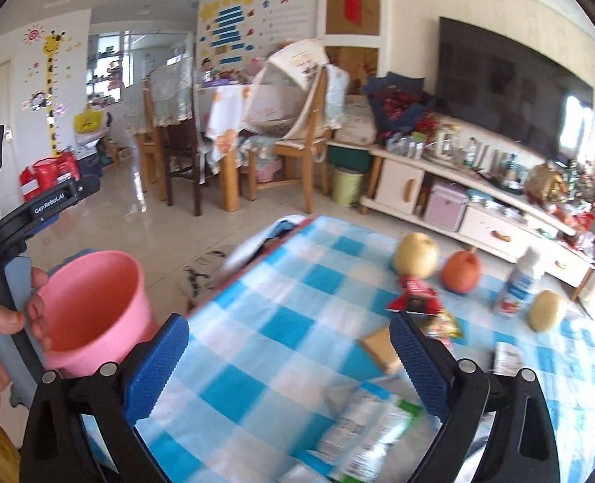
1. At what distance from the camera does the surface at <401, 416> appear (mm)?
The depth is 186 millimetres.
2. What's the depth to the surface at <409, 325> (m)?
Depth: 0.090 metres.
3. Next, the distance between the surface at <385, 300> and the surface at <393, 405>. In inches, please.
7.2 inches
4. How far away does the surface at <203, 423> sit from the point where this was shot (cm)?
Estimated at 18.9 centimetres.
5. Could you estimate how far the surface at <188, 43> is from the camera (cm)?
Looks like 325.8 centimetres.
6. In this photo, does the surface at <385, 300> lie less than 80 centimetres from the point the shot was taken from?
yes
